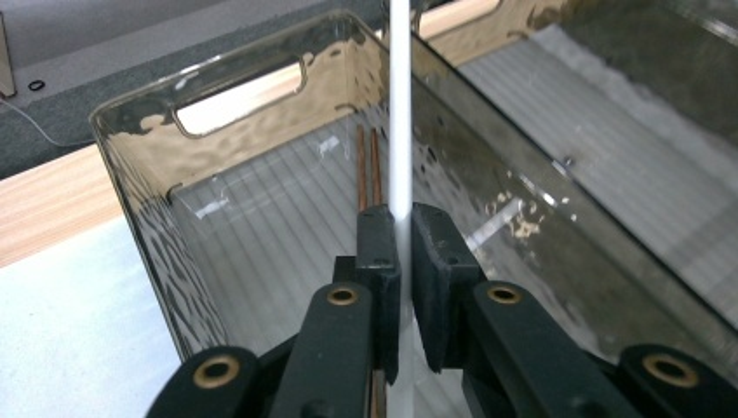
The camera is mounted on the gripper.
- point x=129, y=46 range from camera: 1.283 meters
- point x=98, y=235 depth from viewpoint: 0.237 meters
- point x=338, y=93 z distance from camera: 0.274 meters
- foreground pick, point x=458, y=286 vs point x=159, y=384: Point x=458, y=286
